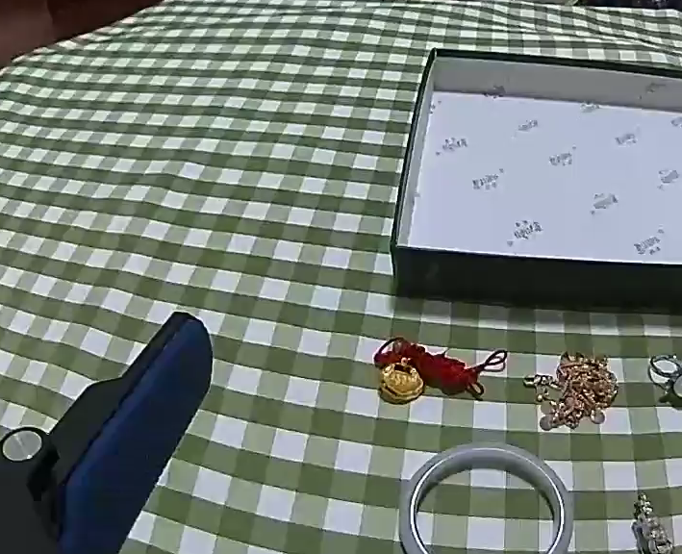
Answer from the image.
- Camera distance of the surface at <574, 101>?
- 0.413m
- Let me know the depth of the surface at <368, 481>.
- 0.244m
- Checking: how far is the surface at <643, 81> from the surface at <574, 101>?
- 0.057m
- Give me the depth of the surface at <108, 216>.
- 0.364m
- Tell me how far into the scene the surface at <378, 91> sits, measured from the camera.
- 0.443m
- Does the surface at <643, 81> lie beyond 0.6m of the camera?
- no
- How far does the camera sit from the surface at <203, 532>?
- 0.232m
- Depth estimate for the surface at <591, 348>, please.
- 0.275m
